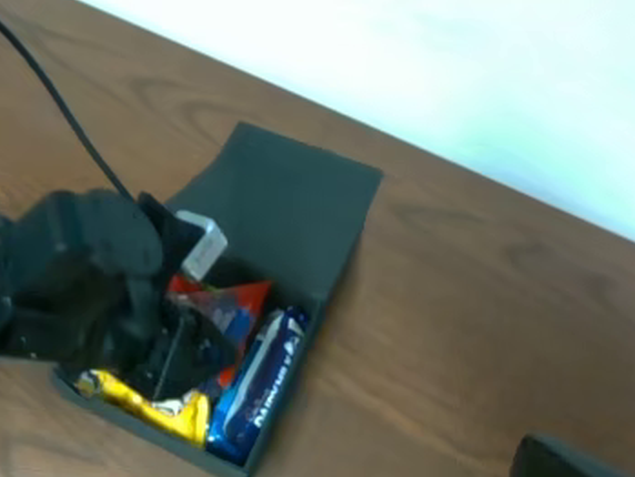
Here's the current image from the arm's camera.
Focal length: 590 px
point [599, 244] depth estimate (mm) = 753
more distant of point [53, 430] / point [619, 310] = point [619, 310]
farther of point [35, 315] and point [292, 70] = point [292, 70]
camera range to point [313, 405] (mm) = 599
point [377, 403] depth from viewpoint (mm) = 610
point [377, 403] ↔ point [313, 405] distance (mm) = 65
